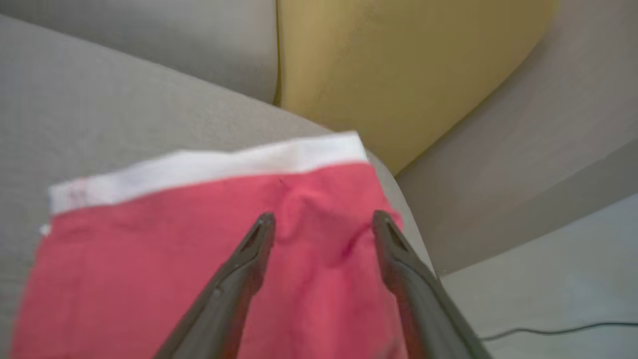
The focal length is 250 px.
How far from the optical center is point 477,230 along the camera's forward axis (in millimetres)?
441

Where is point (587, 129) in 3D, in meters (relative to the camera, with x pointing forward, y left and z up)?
(0.319, -0.368, 0.096)

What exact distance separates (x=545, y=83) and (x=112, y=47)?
2.097 ft

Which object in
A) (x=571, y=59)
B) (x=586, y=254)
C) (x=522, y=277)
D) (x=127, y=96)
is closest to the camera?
(x=127, y=96)

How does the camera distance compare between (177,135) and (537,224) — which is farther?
(537,224)

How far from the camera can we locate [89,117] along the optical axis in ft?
0.541

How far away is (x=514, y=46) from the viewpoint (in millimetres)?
359

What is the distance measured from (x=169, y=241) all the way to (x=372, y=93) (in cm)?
35.2

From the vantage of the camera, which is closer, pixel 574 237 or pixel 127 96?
pixel 127 96

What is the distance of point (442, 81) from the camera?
38.8 centimetres

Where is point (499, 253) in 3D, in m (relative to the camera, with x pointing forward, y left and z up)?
(0.576, -0.430, -0.129)

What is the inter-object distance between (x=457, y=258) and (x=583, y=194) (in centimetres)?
25.8

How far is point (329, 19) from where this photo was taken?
0.364 metres

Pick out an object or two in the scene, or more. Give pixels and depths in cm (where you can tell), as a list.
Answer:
- yellow backrest (399,74): 36.9 cm
- white waistband (209,167)
- garment (174,260): 15.7 cm

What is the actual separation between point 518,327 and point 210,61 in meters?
0.808

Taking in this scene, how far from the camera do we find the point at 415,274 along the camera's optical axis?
74 millimetres

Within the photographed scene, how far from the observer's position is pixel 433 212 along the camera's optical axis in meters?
0.512

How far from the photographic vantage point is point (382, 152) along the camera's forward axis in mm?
501
